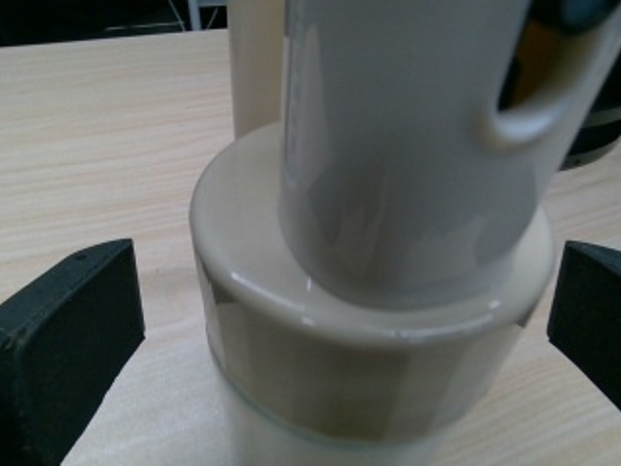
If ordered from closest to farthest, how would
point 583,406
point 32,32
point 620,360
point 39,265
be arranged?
point 620,360
point 583,406
point 39,265
point 32,32

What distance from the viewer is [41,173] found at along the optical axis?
0.246 meters

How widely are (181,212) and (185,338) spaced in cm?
8.0

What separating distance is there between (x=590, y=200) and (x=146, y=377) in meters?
0.252

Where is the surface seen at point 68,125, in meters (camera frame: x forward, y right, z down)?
(0.288, -0.167, -0.075)

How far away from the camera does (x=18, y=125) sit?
0.286 meters

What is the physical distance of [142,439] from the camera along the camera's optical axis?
14.1 centimetres

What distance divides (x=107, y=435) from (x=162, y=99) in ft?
0.829

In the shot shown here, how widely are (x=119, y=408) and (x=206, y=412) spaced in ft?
0.102

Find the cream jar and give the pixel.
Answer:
(361,329)

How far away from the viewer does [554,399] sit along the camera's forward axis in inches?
6.14

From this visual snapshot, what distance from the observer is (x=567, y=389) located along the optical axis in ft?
0.522

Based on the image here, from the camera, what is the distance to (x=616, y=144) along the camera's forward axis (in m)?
0.289

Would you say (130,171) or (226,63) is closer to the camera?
(130,171)

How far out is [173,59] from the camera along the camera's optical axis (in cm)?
38.3

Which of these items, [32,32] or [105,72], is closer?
[105,72]

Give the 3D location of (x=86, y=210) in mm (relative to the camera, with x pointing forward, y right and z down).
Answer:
(224, -120, -12)

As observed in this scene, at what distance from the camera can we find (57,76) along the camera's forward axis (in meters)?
0.346
